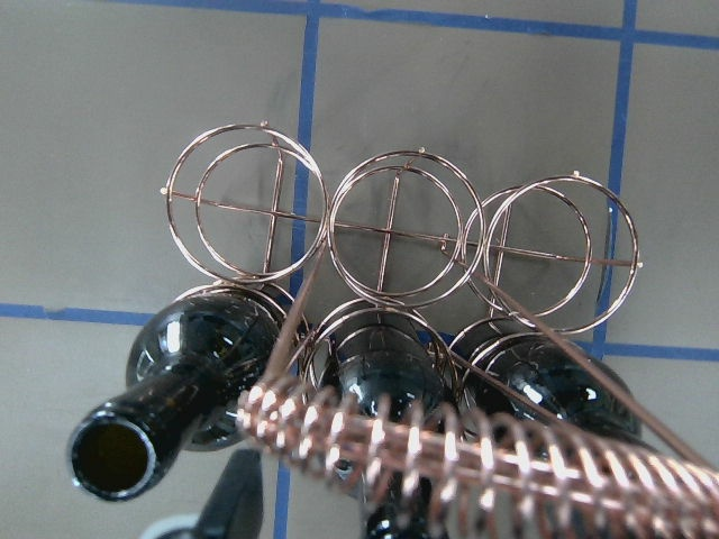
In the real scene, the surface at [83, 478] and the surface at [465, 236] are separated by 259mm, point to point.
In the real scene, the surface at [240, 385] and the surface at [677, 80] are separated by 385mm, point to point.
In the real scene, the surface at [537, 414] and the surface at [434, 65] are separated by 265mm, point to point.
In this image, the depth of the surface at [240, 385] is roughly 220mm.
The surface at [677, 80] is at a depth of 390mm.
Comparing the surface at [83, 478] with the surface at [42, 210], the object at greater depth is the surface at [42, 210].
